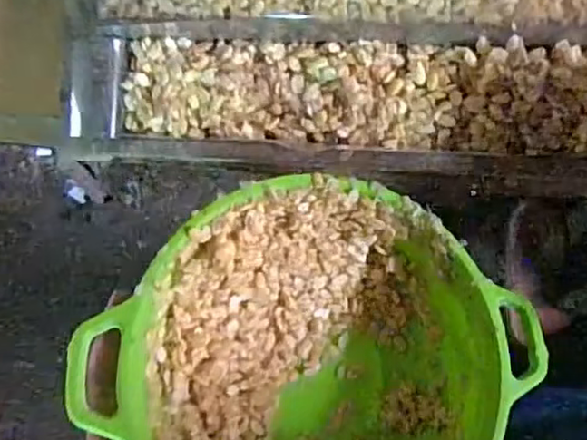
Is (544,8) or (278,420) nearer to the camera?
(544,8)

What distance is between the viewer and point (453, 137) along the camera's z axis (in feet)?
1.199

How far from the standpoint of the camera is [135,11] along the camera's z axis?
407mm

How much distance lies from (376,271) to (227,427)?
0.137 meters

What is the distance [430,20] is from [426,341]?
0.697 ft

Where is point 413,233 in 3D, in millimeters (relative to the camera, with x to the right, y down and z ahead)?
(76, 8, 391)

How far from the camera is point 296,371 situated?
16.55 inches

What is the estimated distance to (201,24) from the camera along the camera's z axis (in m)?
0.398

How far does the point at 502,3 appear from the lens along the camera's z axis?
346 millimetres

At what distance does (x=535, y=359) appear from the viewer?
1.162 feet

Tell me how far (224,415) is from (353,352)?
94 mm

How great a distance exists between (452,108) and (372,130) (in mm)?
50

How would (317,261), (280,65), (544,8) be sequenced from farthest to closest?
(317,261) > (280,65) > (544,8)

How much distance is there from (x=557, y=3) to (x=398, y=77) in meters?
0.100

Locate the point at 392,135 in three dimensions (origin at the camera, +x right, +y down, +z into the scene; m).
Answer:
(0.060, -0.051, 0.372)

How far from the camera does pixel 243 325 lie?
40.1cm

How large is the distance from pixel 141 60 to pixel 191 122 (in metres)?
0.051

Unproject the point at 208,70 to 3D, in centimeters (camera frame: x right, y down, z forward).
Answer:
(-5.2, -9.4, 39.1)

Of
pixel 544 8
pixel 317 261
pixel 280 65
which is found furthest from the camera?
pixel 317 261

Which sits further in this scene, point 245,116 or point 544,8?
point 245,116

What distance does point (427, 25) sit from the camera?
1.182 feet

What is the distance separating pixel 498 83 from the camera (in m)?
0.347

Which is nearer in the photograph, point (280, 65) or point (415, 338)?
point (280, 65)
